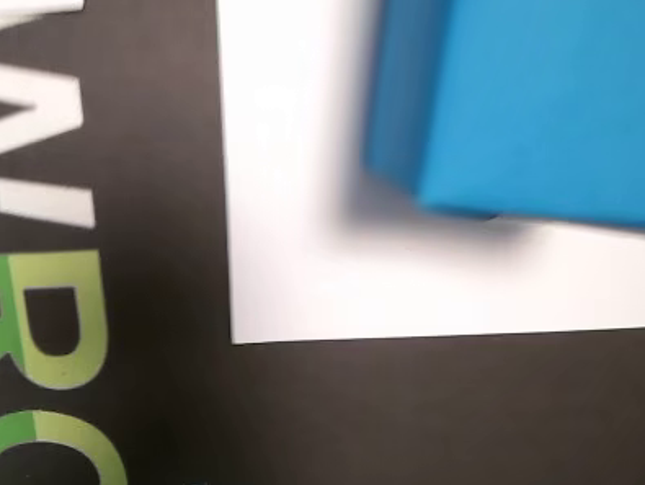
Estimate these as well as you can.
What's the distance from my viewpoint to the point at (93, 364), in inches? 5.0 inches
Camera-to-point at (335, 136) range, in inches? 4.7 inches
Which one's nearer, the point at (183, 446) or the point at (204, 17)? the point at (204, 17)
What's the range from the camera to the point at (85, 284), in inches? 4.8 inches
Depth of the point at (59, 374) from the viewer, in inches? 4.9 inches
